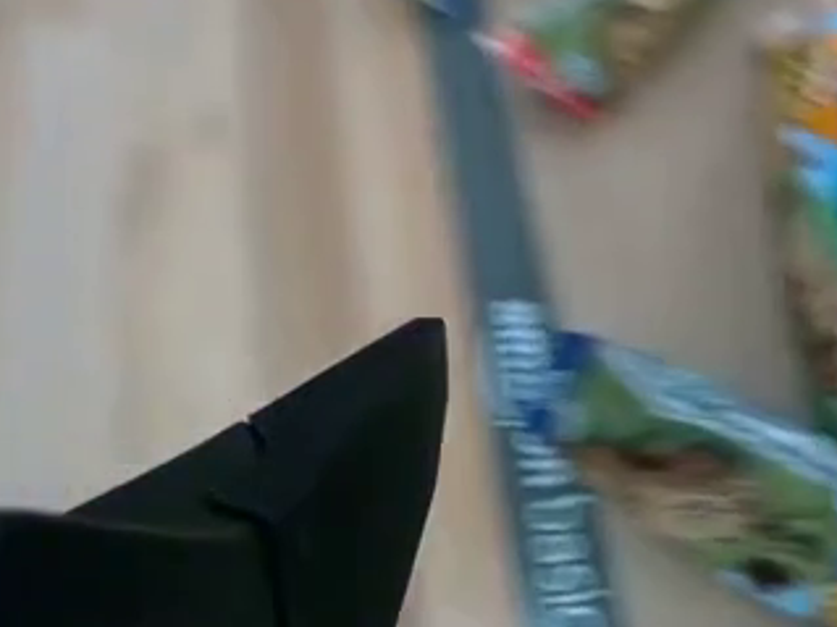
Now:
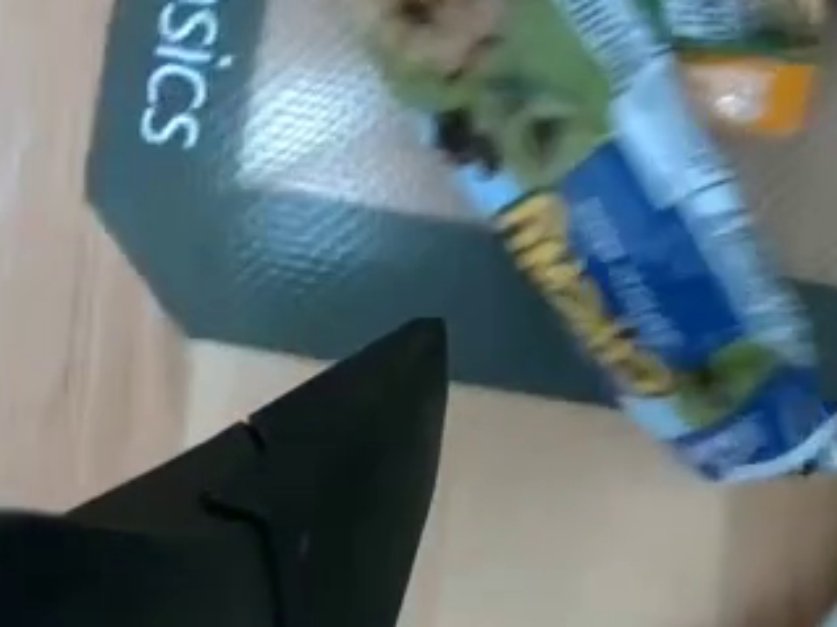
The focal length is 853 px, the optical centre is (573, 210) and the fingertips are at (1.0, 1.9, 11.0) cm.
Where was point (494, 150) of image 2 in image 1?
[788, 571]
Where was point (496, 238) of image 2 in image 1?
out of view
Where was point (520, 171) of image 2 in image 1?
[814, 576]
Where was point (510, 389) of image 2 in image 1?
out of view
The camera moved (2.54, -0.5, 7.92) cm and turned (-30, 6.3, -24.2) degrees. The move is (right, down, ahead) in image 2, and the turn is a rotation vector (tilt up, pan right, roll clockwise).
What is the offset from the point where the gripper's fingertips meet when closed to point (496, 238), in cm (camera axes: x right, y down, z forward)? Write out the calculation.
In image 1: out of view, so can't triangulate
Depth: about 14.5 cm
Right of the camera = (x - centre x) * depth / focal length = (496 - 573) * 14.5 / 853 = -1.3 cm
Down from the camera = (y - centre y) * depth / focal length = (238 - 210) * 14.5 / 853 = 0.5 cm
From the fingertips = (right, down, depth) - fingertips = (-1.3, 0.5, 14.5) - (1.0, 1.9, 11.0) = (-2.3, -1.4, 3.5) cm
Would closing now pinch that exact spot? no
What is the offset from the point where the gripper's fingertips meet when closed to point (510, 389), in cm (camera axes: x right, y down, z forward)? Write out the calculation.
In image 1: out of view, so can't triangulate
Depth: about 14.6 cm
Right of the camera = (x - centre x) * depth / focal length = (510 - 573) * 14.6 / 853 = -1.1 cm
Down from the camera = (y - centre y) * depth / focal length = (389 - 210) * 14.6 / 853 = 3.1 cm
From the fingertips = (right, down, depth) - fingertips = (-1.1, 3.1, 14.6) - (1.0, 1.9, 11.0) = (-2.1, 1.2, 3.6) cm
Would closing now pinch that exact spot? no
